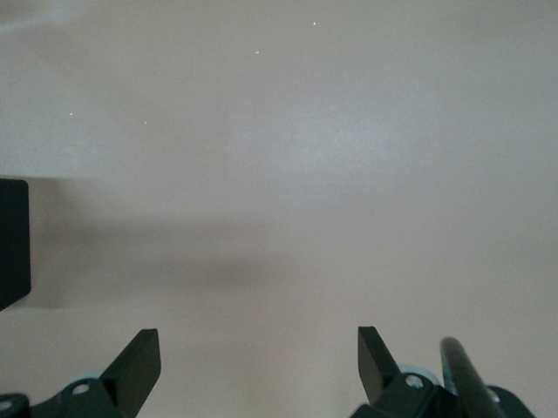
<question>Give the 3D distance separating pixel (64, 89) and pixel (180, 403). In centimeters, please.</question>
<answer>64.5 cm</answer>
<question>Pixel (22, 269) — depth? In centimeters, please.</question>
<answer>61.5 cm</answer>
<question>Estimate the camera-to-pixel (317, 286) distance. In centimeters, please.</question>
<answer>64.8 cm</answer>
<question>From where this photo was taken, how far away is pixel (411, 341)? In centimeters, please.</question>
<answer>66.0 cm</answer>
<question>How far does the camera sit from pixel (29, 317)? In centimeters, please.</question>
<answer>65.6 cm</answer>
